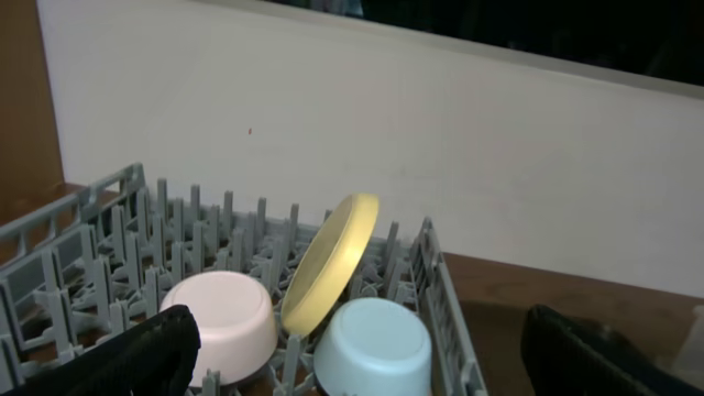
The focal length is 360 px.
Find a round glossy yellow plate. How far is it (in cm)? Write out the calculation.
Pixel: (336, 249)
Opposite edges: (289, 332), (368, 194)
Apparent size = √((368 − 289)² + (332 − 194)²) = 159 px
Physical size ≈ 16.0 cm
Distance = focal length × physical size / apparent size = 360 × 16.0 / 159 = 36.2 cm
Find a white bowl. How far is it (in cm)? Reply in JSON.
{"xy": [226, 298], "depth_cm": 34.1}
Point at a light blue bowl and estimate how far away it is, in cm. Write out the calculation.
Pixel: (372, 351)
Opposite edges: (317, 347), (430, 347)
Apparent size = 430 − 317 = 113 px
Physical size ≈ 10.6 cm
Distance = focal length × physical size / apparent size = 360 × 10.6 / 113 = 33.8 cm
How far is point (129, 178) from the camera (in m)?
0.56
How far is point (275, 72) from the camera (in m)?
0.59
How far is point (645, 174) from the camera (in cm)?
62.1
